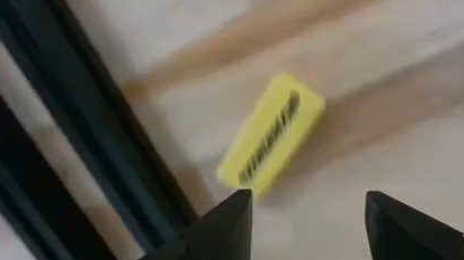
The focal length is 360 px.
[request] How far should the jaws open to grab the thin yellow eraser at 289,109 in cm?
[reply] 2.4 cm
[request] Tell me the distance between the camera and the thin yellow eraser at 289,109. In cm, please.
[reply] 14.2 cm
